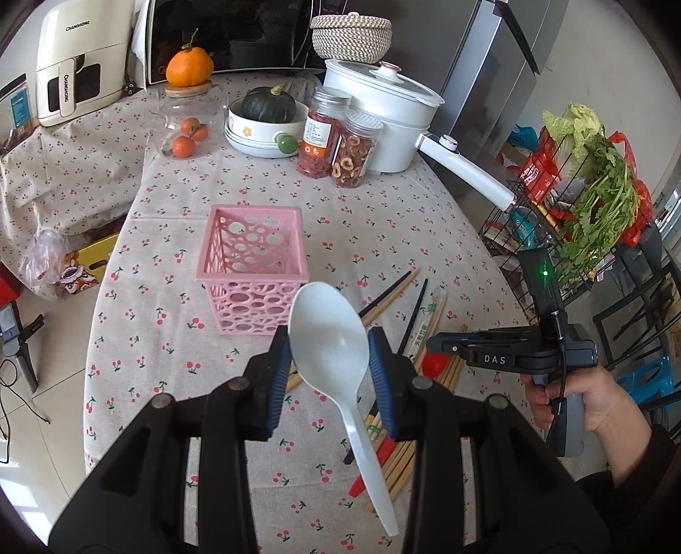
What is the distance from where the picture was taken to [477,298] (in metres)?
0.336

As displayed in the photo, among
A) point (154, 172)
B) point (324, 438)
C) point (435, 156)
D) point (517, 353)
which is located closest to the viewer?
point (517, 353)

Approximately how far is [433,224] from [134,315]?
1.464 ft

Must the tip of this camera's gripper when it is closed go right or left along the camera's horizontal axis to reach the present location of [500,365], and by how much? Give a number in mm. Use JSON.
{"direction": "right", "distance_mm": 137}

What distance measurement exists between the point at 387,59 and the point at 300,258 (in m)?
0.730

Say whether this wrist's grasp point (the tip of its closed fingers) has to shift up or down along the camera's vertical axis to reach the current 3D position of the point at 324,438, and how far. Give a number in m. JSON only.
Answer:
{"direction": "down", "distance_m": 0.112}

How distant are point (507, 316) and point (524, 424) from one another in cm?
34.7

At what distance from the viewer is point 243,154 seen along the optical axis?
41.3 cm

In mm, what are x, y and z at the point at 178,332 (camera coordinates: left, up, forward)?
(145, -62, 217)

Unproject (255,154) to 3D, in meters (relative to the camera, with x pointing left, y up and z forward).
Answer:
(0.124, 0.189, 0.399)

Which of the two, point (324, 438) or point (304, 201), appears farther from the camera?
point (304, 201)

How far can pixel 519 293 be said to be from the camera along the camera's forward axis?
18.94 inches

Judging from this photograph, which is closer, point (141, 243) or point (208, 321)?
point (208, 321)

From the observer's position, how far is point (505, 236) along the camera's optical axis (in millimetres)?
521

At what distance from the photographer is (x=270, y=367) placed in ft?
0.281

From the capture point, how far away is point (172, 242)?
273mm

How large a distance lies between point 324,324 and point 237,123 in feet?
1.230

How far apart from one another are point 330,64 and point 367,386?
47.2cm

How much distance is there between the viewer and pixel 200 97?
0.320m

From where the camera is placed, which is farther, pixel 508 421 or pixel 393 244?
pixel 393 244

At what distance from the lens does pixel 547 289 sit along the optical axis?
0.499 feet

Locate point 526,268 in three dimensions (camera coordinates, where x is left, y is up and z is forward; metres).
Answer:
(-0.159, -0.001, 0.166)

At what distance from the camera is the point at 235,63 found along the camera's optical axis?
1.327 feet

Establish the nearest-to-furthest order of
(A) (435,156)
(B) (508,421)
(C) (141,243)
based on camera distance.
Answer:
(B) (508,421)
(C) (141,243)
(A) (435,156)

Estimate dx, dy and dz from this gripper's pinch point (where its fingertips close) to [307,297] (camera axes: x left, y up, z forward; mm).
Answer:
(11, 19, 12)

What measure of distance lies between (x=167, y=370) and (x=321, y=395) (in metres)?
0.143

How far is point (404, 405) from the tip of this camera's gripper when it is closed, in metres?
0.064
